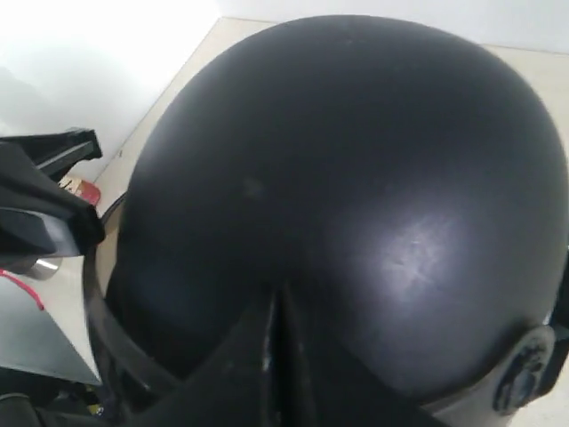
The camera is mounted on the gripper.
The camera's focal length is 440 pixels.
(1) Would you say pixel column 371, row 269 is behind pixel column 239, row 15, depth-wise, from the camera's view? True or false?
Solution: false
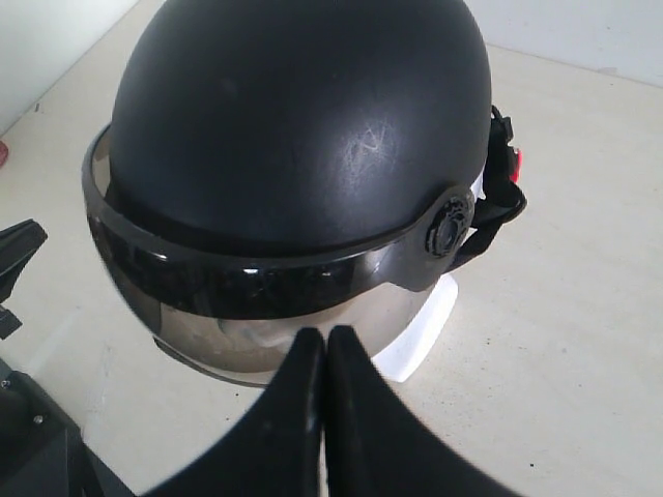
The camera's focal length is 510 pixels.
(2) Would you say pixel column 29, row 335 is behind pixel column 561, row 260, depth-wise, from the camera's view? True or false?
Solution: true
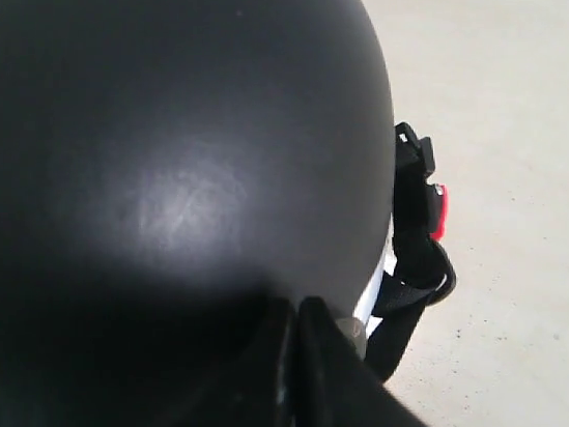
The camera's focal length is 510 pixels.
(3) Would you say pixel column 537, row 424 is behind pixel column 283, row 168, depth-wise, from the camera's view? True or false?
Solution: true
